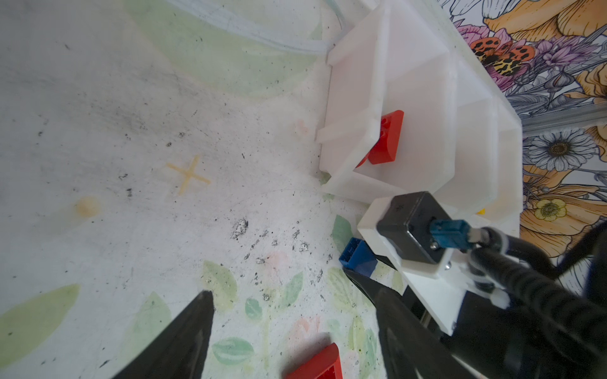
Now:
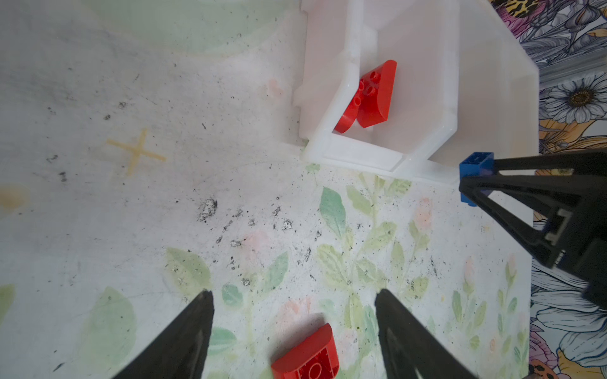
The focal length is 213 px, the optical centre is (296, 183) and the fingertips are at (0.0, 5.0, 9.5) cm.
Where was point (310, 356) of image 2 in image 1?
[318, 373]
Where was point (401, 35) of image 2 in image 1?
[408, 90]
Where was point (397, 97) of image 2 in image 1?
[404, 142]
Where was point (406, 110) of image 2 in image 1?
[411, 153]
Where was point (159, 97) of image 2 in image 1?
[210, 130]
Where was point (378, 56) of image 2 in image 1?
[387, 104]
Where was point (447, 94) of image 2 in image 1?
[447, 145]
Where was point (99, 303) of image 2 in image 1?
[144, 307]
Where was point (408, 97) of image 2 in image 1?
[413, 143]
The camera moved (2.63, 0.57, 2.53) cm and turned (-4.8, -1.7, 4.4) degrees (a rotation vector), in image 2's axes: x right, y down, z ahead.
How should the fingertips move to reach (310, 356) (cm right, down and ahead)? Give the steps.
Same point in image 1: (318, 373)
Lens distortion: small
With the camera's turn undone = (318, 373) rotated by (4.8, 1.7, -4.4) degrees = (336, 342)
Disparity in x = 336 − 310 = 26 px
Pixels from centre = 336 − 296 = 40 px
Depth = (focal length × move right − pixels from centre × move ahead) ÷ disparity = (213 × 2.63 − 40 × 2.53) ÷ 26 = (560.19 − 101.2) ÷ 26 = 458.99 ÷ 26 = 17.7 cm
Right of the camera ≈ 1.1 cm
Down from the camera ≈ 13.4 cm
From the fingertips = (right, down, depth) − fingertips = (1.1, 13.4, 17.7) − (0.0, 5.0, 9.5) = (1.1, 8.4, 8.2) cm
If I closed now, would that point be between the fingertips? no
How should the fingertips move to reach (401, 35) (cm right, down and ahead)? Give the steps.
Same point in image 1: (408, 90)
Lens distortion: small, but non-square pixels can throw off triangulation
Estimated depth ≈ 22.3 cm
Right of the camera ≈ 10.9 cm
Down from the camera ≈ -14.6 cm
From the fingertips = (right, down, depth) − fingertips = (10.9, -14.6, 22.3) − (0.0, 5.0, 9.5) = (10.9, -19.6, 12.8) cm
If I closed now, would that point be between the fingertips? no
